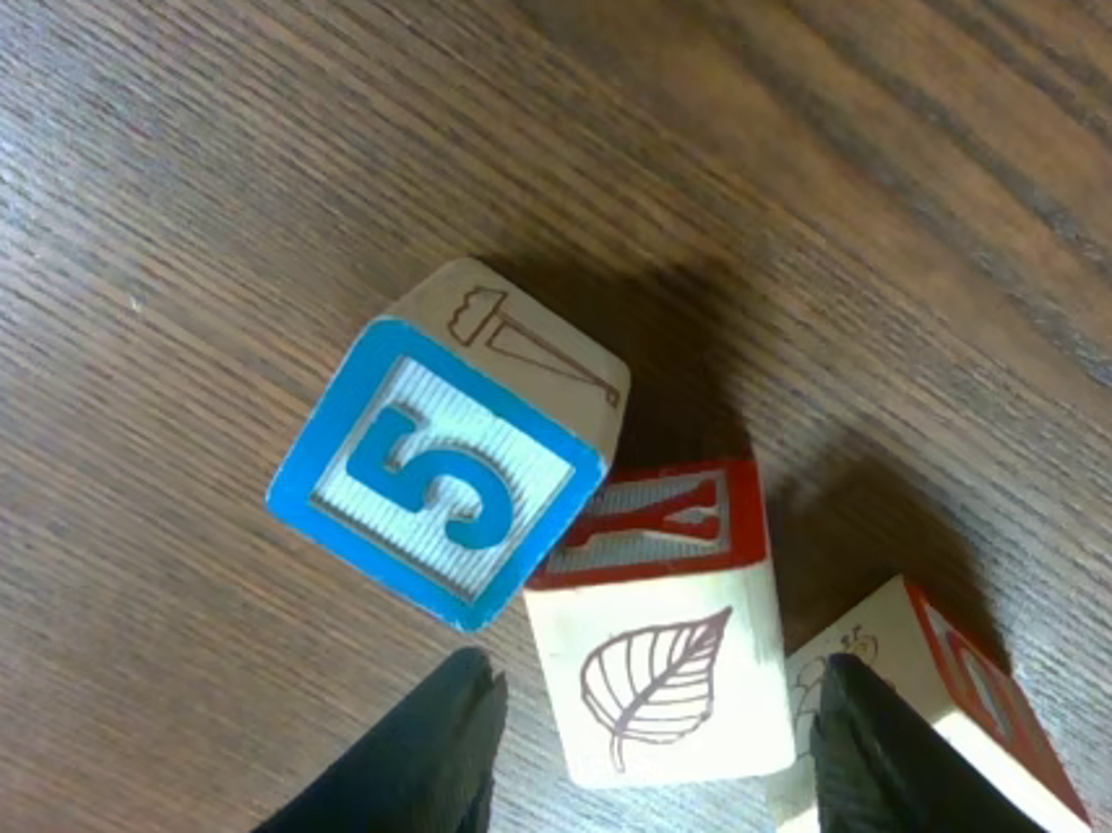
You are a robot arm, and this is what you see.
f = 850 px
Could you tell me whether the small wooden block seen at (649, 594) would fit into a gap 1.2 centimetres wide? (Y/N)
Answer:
N
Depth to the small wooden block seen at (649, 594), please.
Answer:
approximately 3.9 inches
